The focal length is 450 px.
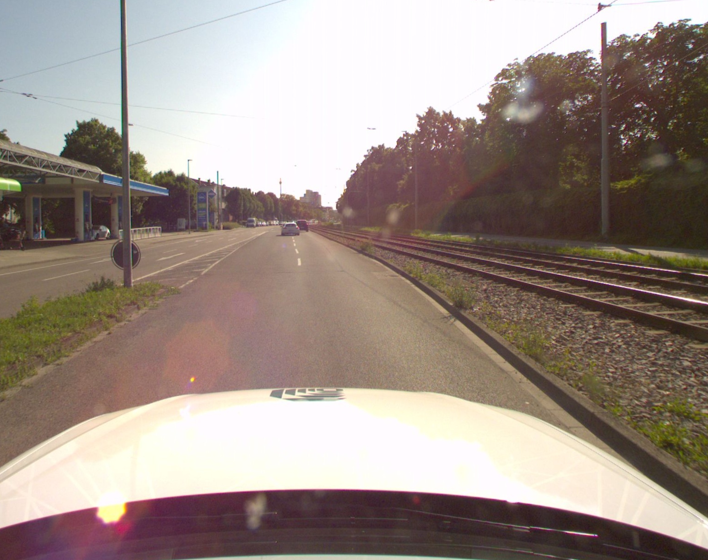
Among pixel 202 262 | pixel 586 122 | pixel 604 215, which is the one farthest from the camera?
pixel 586 122

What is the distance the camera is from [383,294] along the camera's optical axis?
9396mm

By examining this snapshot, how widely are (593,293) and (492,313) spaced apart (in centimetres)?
376

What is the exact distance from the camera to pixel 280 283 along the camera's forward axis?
10857 mm

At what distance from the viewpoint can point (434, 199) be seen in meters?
54.0

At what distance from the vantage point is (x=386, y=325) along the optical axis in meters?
6.75

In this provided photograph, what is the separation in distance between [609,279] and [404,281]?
189 inches

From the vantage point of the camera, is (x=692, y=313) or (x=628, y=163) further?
(x=628, y=163)

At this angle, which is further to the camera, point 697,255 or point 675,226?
point 675,226

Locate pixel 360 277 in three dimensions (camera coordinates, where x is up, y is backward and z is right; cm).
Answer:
(11, -1212, 9)

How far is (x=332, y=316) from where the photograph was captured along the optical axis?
7.30 metres

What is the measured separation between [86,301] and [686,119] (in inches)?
1517

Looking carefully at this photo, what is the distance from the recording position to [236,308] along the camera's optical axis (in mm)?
7746

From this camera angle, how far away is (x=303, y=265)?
15.2 meters

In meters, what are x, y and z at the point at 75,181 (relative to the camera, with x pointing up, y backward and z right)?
(7.36, -31.64, -21.64)

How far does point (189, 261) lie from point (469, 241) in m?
16.6

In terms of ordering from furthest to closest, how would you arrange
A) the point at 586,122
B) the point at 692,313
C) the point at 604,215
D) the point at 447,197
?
the point at 447,197 > the point at 586,122 > the point at 604,215 > the point at 692,313

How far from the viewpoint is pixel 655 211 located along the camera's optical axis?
20.6 m

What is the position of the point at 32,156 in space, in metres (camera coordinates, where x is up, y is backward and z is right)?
(6.89, -22.93, -18.47)

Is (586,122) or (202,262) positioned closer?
(202,262)

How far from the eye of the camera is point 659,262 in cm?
1403

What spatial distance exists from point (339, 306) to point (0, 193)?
65.5ft

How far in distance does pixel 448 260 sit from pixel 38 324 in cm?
1398
